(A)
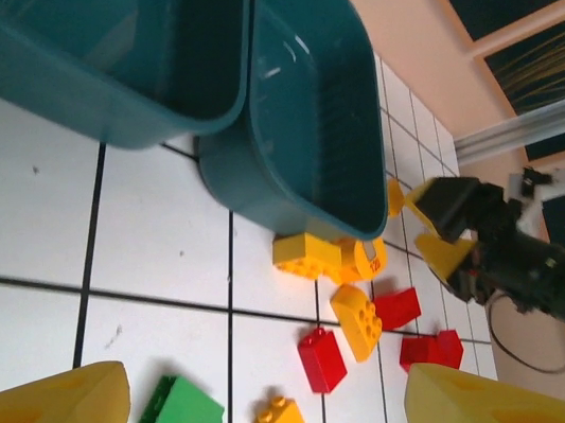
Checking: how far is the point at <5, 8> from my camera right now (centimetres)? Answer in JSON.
{"value_cm": 20.9}
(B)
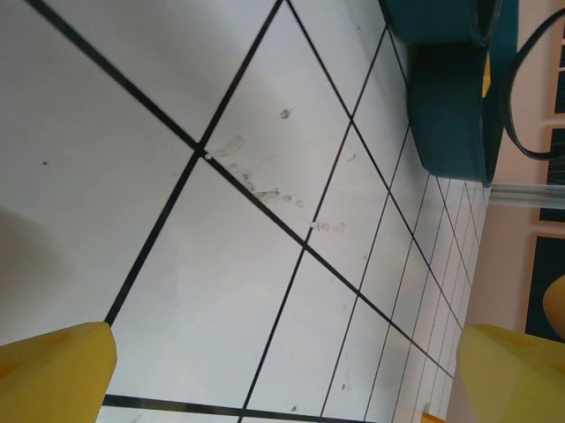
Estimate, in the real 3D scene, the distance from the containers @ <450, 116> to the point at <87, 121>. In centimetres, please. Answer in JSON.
{"value_cm": 29.8}
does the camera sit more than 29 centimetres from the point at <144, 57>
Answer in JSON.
{"value": false}
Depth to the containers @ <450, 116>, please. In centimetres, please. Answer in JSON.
{"value_cm": 31.0}
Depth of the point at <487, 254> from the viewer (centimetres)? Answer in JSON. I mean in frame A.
{"value_cm": 37.1}
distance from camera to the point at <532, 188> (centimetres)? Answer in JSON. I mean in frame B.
{"value_cm": 85.4}
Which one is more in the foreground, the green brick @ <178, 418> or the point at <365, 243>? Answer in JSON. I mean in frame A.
{"value": "green brick @ <178, 418>"}
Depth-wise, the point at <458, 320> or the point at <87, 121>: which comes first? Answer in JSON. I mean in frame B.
{"value": "point at <87, 121>"}
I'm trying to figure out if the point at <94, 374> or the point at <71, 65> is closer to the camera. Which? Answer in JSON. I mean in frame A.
{"value": "point at <94, 374>"}
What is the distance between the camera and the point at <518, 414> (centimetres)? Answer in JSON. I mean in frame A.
{"value_cm": 7.1}
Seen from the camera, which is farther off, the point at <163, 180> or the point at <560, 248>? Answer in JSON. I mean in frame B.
{"value": "point at <560, 248>"}
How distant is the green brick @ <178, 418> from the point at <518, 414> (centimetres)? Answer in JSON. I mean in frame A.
{"value_cm": 17.9}
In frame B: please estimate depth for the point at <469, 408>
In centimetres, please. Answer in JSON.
{"value_cm": 71.5}
